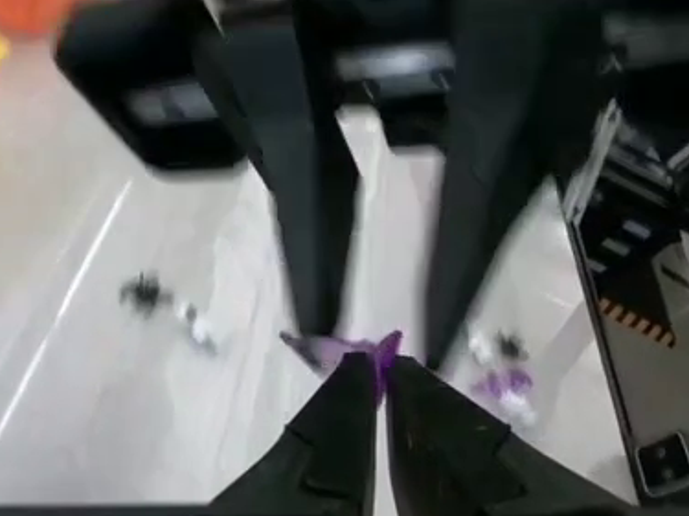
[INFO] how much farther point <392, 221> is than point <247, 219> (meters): 0.08
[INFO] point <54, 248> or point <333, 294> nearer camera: point <333, 294>
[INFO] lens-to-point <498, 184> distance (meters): 0.12
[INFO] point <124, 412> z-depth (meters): 0.32
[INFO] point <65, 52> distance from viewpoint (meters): 0.16
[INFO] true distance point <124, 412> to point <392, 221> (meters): 0.30
